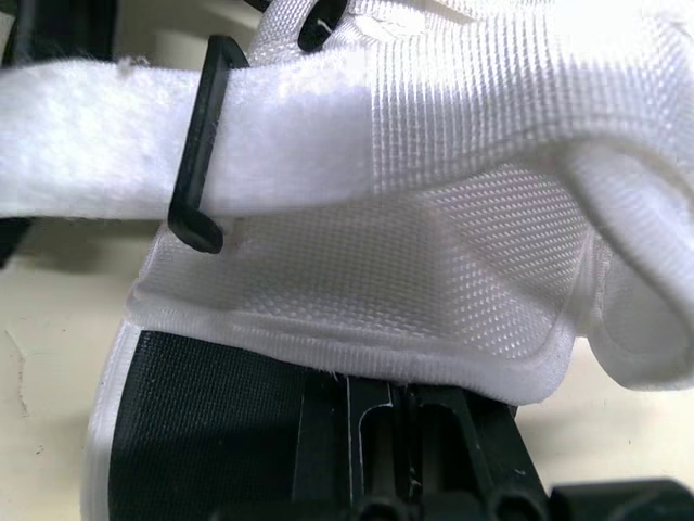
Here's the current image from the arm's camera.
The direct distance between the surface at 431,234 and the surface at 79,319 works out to 0.096 meters.
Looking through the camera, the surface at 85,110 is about 0.060 meters away.
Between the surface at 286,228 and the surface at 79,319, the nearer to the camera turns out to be the surface at 286,228.
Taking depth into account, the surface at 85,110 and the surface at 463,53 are 0.054 meters apart.
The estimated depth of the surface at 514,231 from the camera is 0.077 meters.
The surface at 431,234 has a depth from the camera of 0.070 meters.
